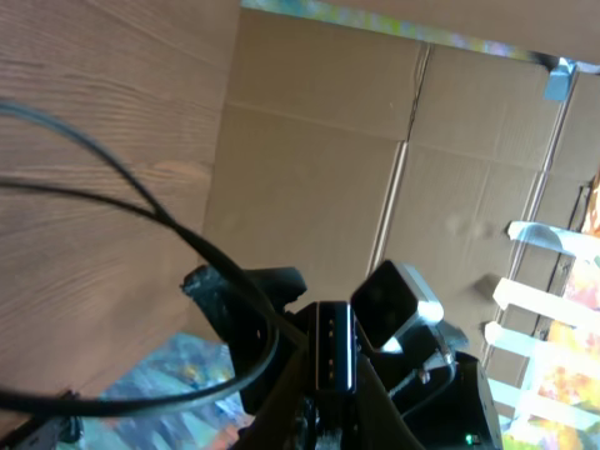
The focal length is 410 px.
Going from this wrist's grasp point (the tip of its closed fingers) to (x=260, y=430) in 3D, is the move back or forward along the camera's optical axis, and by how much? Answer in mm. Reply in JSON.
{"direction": "back", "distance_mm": 35}

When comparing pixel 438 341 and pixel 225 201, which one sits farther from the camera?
pixel 225 201

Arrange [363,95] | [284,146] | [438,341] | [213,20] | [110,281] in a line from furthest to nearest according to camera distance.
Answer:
[284,146] > [363,95] > [213,20] > [110,281] > [438,341]

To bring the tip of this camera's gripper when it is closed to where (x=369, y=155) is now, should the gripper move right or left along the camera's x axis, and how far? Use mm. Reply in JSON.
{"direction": "right", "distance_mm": 149}

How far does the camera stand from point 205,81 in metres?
0.854

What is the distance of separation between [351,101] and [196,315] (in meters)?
0.662

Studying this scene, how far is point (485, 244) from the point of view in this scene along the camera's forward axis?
0.872 m

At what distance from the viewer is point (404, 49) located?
85.0 centimetres

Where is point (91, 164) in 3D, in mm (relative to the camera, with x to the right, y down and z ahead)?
(-295, -86, 605)

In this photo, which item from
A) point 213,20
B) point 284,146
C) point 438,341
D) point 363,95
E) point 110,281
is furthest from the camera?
point 284,146

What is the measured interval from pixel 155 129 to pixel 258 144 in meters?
0.281

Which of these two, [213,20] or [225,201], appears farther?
[225,201]

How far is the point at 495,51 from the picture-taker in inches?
31.79

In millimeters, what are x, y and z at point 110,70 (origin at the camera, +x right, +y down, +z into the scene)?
(-263, -216, 589)

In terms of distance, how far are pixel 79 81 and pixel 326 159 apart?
516 mm

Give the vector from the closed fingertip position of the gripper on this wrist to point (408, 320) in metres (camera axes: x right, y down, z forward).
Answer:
(0.052, 0.019, 0.124)

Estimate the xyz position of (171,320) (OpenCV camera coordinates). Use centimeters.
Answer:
(-30.1, 22.7, 99.3)

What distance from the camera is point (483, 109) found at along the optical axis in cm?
82.8

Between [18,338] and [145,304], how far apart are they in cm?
29.9

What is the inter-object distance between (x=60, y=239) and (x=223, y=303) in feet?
1.455

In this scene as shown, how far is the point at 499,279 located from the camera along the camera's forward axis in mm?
879

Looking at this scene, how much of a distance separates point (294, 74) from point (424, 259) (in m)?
0.512

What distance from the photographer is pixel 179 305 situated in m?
1.011

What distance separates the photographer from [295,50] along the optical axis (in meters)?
0.912

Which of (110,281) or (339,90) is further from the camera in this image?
(339,90)

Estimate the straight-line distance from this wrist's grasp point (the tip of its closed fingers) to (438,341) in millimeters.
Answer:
146

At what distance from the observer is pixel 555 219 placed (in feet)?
2.732
